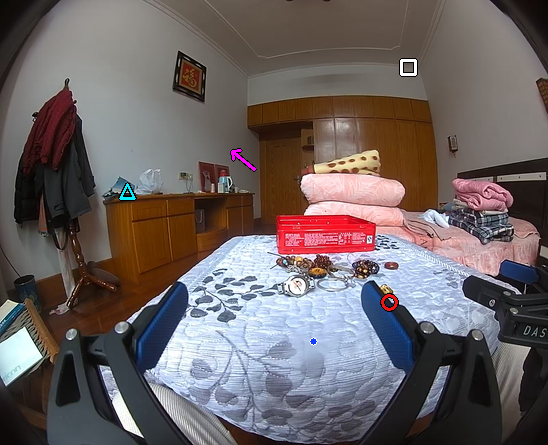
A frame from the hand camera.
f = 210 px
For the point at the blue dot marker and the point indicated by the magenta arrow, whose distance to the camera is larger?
the point indicated by the magenta arrow
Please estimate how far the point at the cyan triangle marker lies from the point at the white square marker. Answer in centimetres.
~507.0 centimeters
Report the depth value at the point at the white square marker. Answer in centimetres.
~270.7 centimeters
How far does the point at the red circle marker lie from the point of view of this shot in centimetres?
~8.3 centimeters
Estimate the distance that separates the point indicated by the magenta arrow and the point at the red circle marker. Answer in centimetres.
~378.5 centimeters
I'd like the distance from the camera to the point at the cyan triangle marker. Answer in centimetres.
~141.3 centimeters
